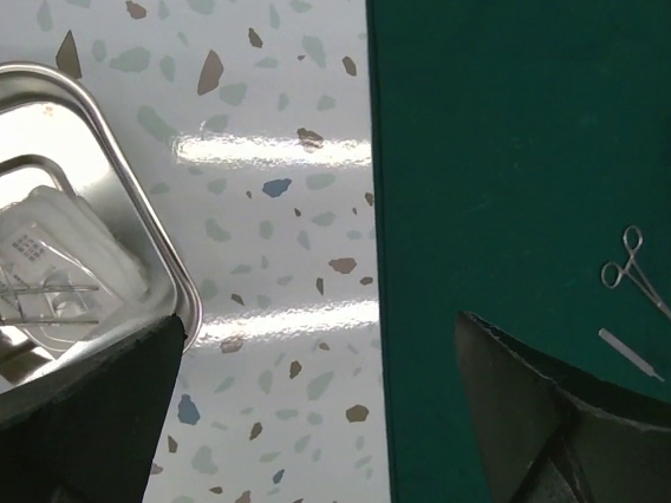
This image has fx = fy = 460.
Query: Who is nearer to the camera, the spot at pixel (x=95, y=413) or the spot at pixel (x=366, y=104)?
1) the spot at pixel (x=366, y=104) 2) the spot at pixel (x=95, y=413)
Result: 2
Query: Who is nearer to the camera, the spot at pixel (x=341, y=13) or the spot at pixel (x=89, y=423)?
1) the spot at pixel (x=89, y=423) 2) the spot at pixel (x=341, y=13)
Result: 1
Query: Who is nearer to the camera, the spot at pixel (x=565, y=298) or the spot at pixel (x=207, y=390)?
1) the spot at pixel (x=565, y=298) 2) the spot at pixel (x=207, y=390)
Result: 2
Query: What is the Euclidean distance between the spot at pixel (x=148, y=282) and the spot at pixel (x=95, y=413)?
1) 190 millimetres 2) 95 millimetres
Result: 1
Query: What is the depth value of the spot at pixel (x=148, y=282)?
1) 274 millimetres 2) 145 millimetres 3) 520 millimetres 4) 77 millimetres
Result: 1
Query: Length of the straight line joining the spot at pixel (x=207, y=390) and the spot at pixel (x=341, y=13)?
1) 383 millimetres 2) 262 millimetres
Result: 2
